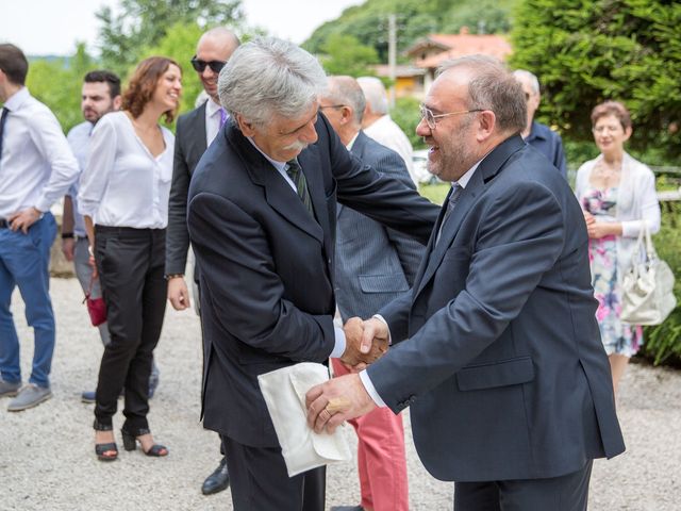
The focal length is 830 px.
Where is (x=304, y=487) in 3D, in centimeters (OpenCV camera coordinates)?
(-13, 81, 292)

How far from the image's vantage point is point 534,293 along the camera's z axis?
7.47ft

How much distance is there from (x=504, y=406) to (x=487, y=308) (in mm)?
314

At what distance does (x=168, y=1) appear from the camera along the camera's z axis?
70.6m

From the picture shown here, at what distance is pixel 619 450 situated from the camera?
7.78 ft

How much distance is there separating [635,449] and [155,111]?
3540 millimetres

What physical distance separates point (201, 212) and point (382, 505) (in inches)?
79.4

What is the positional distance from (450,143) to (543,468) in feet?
3.12

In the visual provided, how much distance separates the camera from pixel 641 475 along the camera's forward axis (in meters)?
4.72

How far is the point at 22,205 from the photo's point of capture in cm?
572

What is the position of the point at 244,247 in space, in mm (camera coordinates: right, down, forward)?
(-272, -23, 2357)

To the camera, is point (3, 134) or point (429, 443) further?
point (3, 134)

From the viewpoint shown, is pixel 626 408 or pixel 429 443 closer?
pixel 429 443

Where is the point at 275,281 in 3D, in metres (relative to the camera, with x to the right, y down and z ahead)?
(-0.19, 0.08, 2.42)

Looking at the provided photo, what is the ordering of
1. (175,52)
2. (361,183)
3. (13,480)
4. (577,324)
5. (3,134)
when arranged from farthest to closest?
(175,52) > (3,134) > (13,480) > (361,183) > (577,324)

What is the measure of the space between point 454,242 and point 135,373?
3.14 meters

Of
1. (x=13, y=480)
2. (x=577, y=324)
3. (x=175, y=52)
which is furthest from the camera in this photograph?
(x=175, y=52)

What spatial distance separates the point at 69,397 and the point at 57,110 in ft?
76.3

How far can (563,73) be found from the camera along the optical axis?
8992 millimetres

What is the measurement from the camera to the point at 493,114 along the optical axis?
235 centimetres

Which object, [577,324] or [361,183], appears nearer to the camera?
[577,324]

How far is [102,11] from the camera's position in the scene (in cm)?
7038

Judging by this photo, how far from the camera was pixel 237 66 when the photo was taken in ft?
7.57
